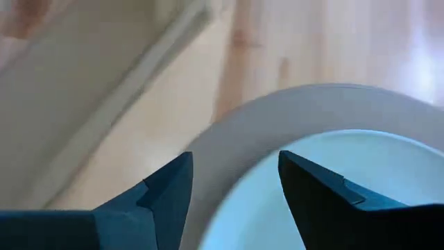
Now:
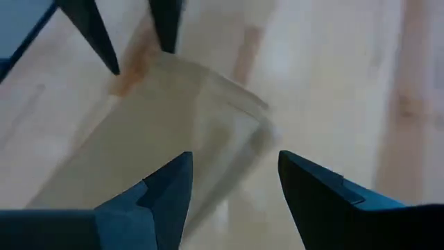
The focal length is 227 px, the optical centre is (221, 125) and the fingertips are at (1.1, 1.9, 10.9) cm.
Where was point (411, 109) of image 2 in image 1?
[242, 39]
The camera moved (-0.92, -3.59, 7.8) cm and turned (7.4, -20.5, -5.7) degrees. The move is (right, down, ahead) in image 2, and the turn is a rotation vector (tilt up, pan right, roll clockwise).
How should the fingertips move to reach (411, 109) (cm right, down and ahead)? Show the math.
In image 1: (242, 39)
Lens distortion: small
With the camera's turn undone = (242, 39) rotated by (-7.4, 20.5, 5.7) degrees = (336, 71)
Shift in x = 336 − 411 = -75 px
Pixels from centre = 336 − 221 = 115 px
Depth = (focal length × move right − pixels from centre × move ahead) / shift = (227 × (-0.92) − 115 × 7.8) / (-75) = (-208.84 − 897) / (-75) = -1105.84 / (-75) = 14.7 cm
Right of the camera ≈ 12.5 cm
Down from the camera ≈ -1.1 cm
Offset = (right, down, depth) − fingertips = (12.5, -1.1, 14.7) − (1.1, 1.9, 10.9) = (11.4, -3.0, 3.8) cm
Is that point where the fingertips would close? no
